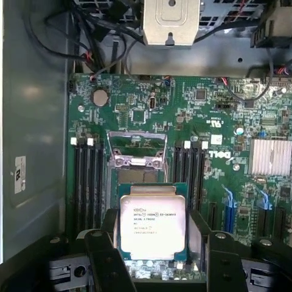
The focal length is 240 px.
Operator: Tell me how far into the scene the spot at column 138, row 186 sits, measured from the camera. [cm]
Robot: Looks like 15.3 cm.
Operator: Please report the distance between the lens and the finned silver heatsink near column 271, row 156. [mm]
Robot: Maybe 287 mm.
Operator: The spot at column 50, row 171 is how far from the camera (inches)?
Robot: 10.1 in, roughly.
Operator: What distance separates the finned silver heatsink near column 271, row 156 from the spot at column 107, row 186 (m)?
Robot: Close to 0.199 m.
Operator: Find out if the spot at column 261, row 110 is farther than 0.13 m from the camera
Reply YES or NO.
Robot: YES
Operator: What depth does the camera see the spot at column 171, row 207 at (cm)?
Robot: Depth: 14.1 cm.
